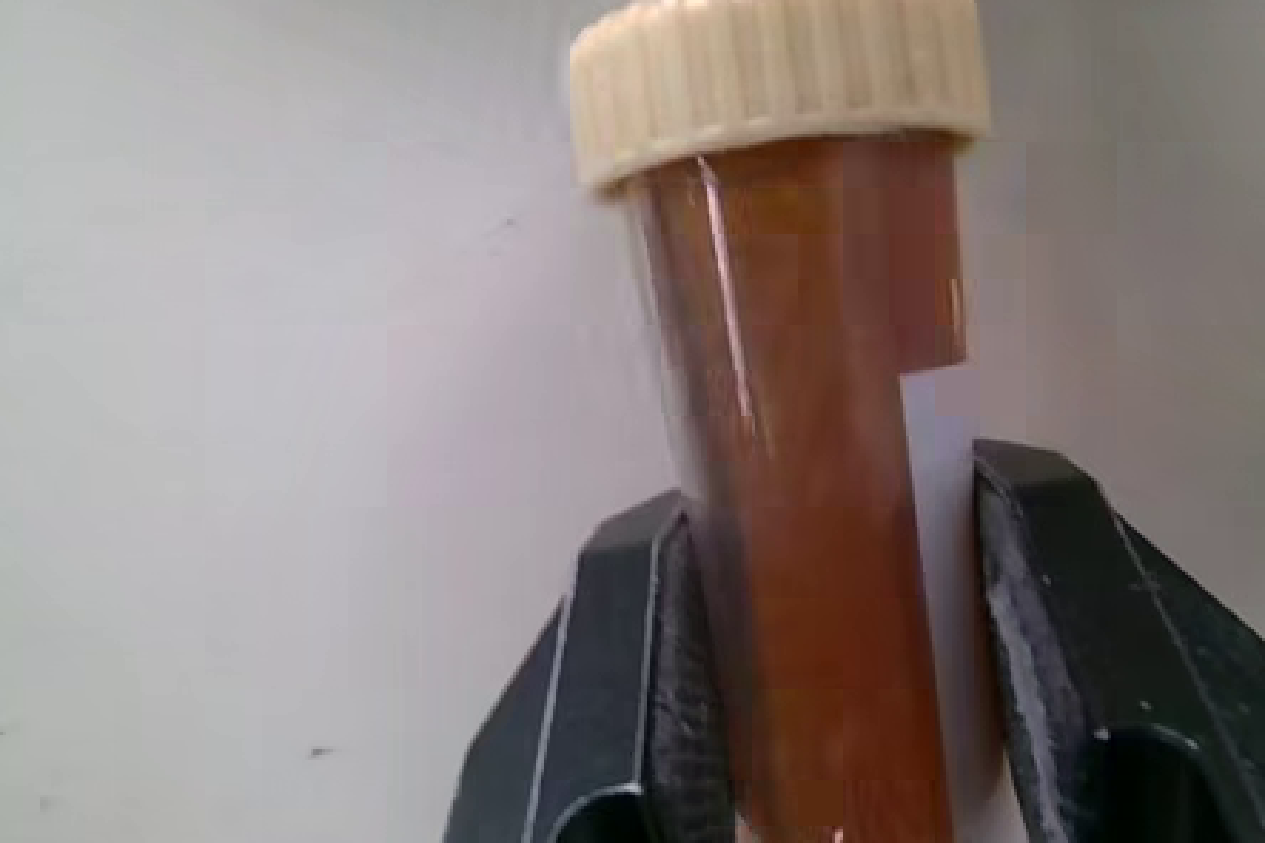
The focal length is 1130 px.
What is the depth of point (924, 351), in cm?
8.4
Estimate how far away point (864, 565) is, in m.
0.083
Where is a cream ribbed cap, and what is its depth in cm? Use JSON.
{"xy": [742, 61], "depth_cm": 7.7}
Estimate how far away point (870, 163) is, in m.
0.081
